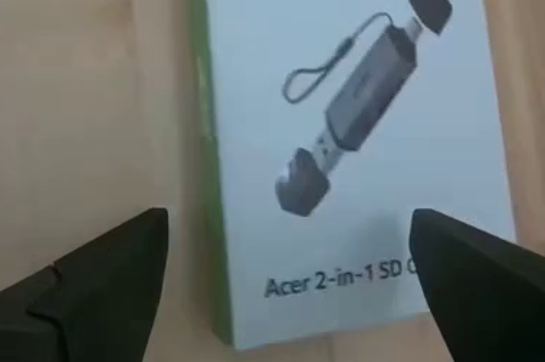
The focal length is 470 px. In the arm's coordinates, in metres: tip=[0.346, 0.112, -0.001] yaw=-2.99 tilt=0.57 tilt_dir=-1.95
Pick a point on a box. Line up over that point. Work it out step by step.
Box: pixel (340, 35)
Going straight down, the gripper lands at: (292, 223)
Error right in the image ≈ 0.013 m
Error up in the image ≈ 0.047 m
Image right, in the arm's axes = (cos(yaw), sin(yaw)) = (cos(-2.99), sin(-2.99)) = (-0.989, -0.151)
Image up, in the arm's axes = (-sin(yaw), cos(yaw)) = (0.151, -0.989)
Move = error right × image right + error up × image up = 0.013 × (-0.989, -0.151) + 0.047 × (0.151, -0.989) = (-0.006, -0.048) m
Target = tip + move = (0.346, 0.112) + (-0.006, -0.048) = (0.340, 0.064) m
Length of the move = √((-0.006)² + (-0.048)²) = 0.048 m
Lined up before the move (within 0.02 m)? 0.048 ≥ 0.02, so no
